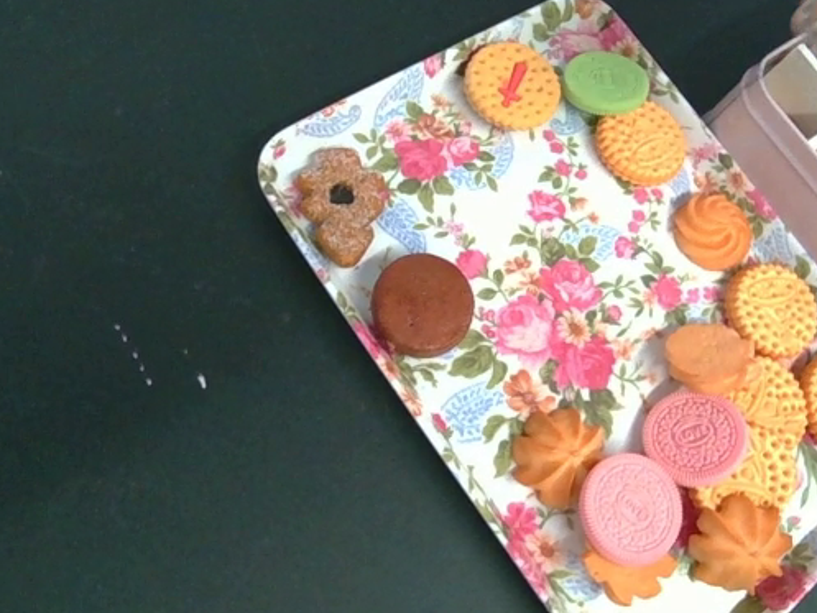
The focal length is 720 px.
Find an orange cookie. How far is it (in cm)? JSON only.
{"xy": [512, 87], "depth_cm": 34.8}
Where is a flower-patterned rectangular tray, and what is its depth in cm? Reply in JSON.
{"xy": [512, 204], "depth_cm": 34.5}
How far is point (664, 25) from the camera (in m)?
0.404
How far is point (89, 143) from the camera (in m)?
0.312
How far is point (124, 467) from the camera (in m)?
0.277
